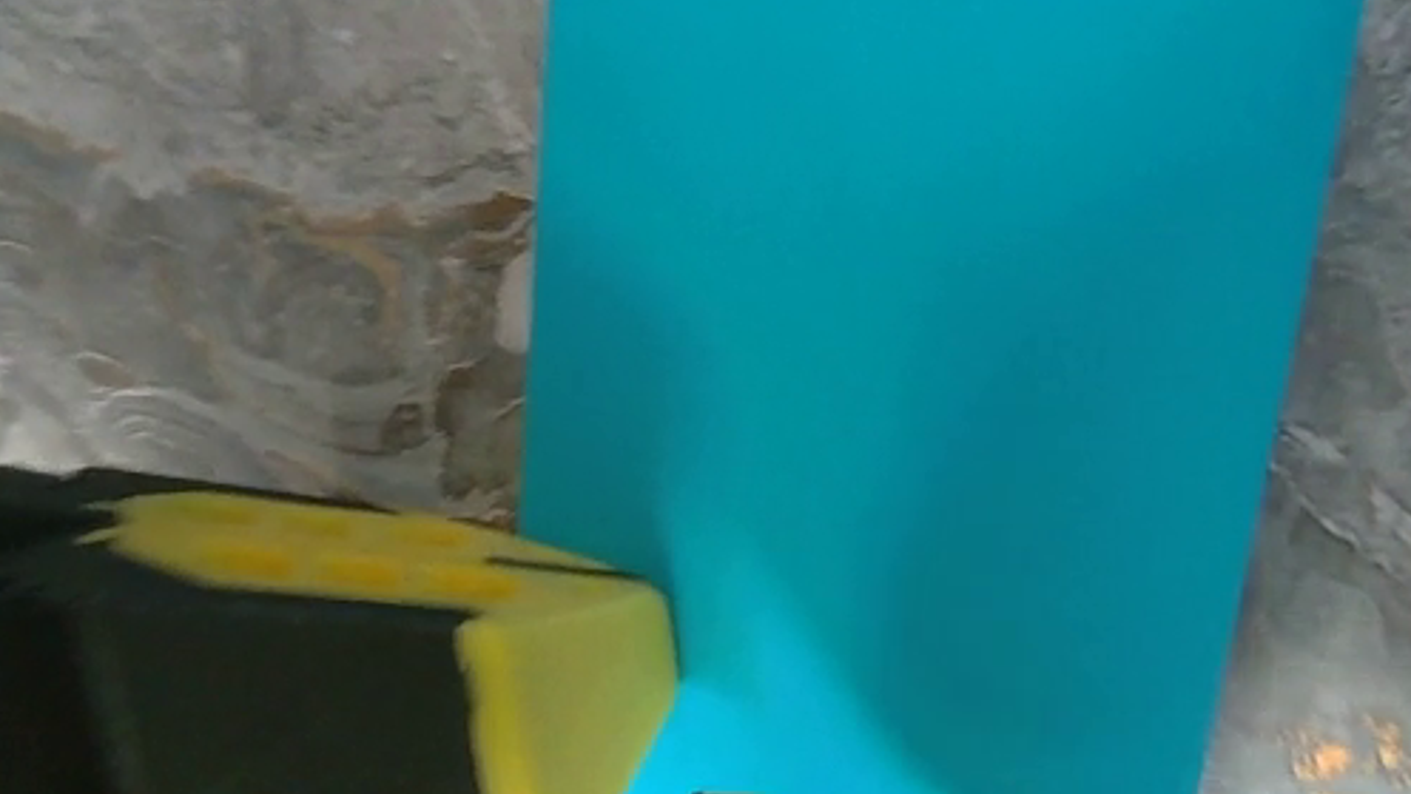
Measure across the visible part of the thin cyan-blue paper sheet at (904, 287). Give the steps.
True span: about 8.5 cm
Opposite edges: (538, 211), (1287, 367)
Apparent span = sqrt((1287 - 538)^2 + (367 - 211)^2) = 765 px
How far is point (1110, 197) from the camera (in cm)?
10.7
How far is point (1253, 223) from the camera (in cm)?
10.2
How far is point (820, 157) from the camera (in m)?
0.12
